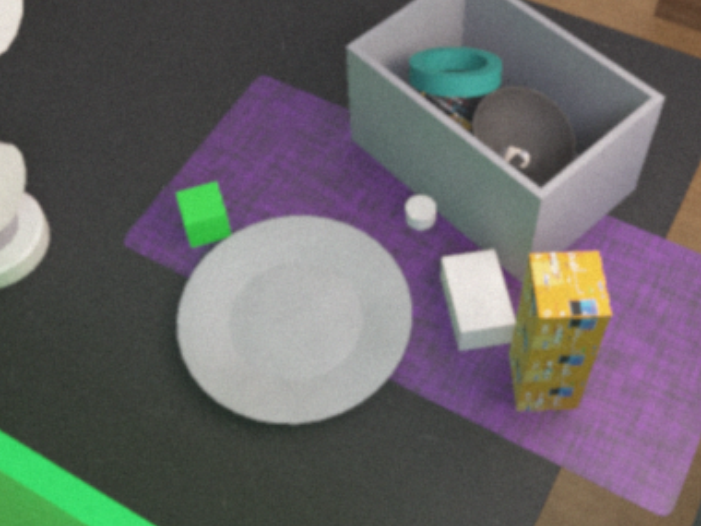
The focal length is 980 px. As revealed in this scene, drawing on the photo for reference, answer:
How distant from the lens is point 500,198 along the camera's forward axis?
3.499ft

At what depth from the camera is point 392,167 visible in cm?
122.9

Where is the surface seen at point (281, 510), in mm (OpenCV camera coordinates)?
(-70, 249, 1020)

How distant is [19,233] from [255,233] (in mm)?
280

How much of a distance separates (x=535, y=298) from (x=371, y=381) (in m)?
0.242

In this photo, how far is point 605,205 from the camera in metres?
1.174

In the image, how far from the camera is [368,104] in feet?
3.855

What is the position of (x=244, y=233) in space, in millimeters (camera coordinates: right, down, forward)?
(-127, -36, 1177)

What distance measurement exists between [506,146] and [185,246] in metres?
0.407

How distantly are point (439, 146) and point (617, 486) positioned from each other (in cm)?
40.2

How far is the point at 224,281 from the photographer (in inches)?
45.38

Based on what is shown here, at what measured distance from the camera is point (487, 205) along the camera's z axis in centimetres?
109.9

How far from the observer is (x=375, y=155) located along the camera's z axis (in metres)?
1.247

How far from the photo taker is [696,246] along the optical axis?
2.215 metres
